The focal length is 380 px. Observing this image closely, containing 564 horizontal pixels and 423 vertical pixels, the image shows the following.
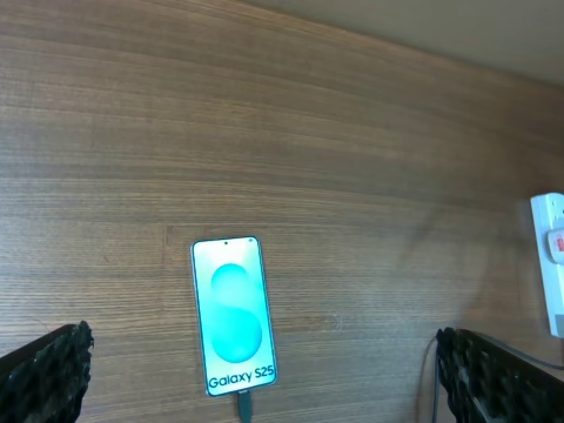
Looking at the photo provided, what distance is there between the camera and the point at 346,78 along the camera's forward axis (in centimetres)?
49.5

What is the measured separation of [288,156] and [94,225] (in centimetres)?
21.5

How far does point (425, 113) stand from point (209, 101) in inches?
12.01

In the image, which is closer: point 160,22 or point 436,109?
point 160,22

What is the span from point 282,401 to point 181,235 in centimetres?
19.1

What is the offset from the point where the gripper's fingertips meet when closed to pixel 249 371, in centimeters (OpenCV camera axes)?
(-2.7, 11.9, 26.7)

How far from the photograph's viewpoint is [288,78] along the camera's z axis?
46.0 centimetres

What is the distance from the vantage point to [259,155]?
0.42 metres

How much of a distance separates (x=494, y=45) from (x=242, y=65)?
38.5 cm

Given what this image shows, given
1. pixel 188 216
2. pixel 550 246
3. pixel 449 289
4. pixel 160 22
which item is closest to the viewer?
pixel 188 216

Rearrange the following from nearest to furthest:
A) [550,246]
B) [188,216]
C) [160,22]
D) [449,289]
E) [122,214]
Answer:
[122,214] → [188,216] → [160,22] → [449,289] → [550,246]

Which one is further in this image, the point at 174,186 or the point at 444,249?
the point at 444,249

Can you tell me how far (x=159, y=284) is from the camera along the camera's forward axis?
0.35 m

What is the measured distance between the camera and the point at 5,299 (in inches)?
12.02

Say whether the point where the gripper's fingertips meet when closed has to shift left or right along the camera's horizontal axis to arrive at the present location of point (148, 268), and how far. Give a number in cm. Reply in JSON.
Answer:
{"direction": "left", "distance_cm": 12.1}

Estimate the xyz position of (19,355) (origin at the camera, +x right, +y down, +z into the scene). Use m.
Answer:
(-0.052, 0.028, 0.073)

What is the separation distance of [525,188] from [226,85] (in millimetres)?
470

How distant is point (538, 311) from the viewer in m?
0.54

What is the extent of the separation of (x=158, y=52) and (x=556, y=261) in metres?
0.58

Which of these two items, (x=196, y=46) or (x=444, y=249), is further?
(x=444, y=249)

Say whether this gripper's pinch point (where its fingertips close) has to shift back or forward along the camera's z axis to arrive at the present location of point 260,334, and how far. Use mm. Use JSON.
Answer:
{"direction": "forward", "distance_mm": 279}

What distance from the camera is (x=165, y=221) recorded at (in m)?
0.37

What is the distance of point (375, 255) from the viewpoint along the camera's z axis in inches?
17.80

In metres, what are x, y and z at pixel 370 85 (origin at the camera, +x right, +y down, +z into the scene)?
(0.117, -0.167, 0.508)

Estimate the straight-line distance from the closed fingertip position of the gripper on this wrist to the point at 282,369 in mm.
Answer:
312

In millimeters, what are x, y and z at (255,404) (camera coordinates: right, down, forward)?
(-26, 186, 363)

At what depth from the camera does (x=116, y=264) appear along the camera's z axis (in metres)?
0.34
